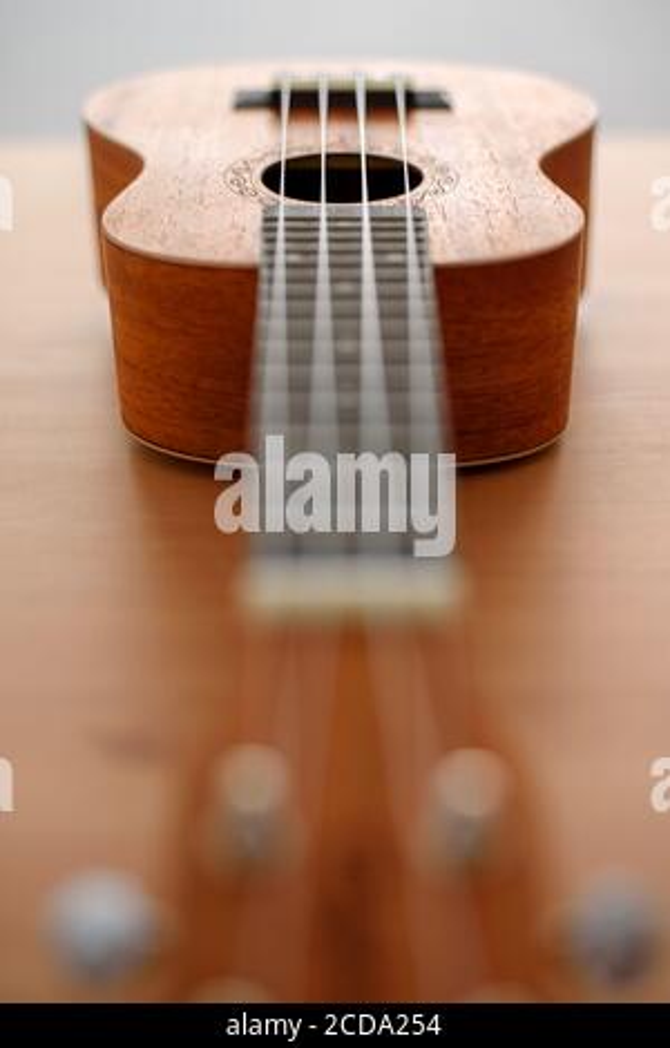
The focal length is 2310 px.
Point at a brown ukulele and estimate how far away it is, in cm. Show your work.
Pixel: (336, 358)
Endpoints: (329, 70), (376, 995)
Apparent size = √((376 - 329)² + (995 - 70)²) = 926 px
Real size ≈ 21.2 cm
Depth = focal length × real size / apparent size = 2310 × 21.2 / 926 = 52.9 cm
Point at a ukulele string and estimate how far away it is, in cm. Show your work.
Pixel: (304, 660)
Endpoints: (304, 995), (324, 77)
Apparent size = √((324 - 304)² + (995 - 77)²) = 918 px
Real size ≈ 17.7 cm
Depth = focal length × real size / apparent size = 2310 × 17.7 / 918 = 44.5 cm
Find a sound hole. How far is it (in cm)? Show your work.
Pixel: (340, 177)
Endpoints: (264, 177), (423, 177)
Apparent size = 423 - 264 = 159 px
Real size ≈ 4.5 cm
Depth = focal length × real size / apparent size = 2310 × 4.5 / 159 = 65.4 cm
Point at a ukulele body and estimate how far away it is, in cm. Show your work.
Pixel: (215, 242)
Endpoints: (103, 242), (581, 246)
Apparent size = √((581 - 103)² + (246 - 242)²) = 478 px
Real size ≈ 12.0 cm
Depth = focal length × real size / apparent size = 2310 × 12.0 / 478 = 58.0 cm
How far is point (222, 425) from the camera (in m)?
0.574
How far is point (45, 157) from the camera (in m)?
0.830
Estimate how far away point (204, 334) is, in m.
0.567
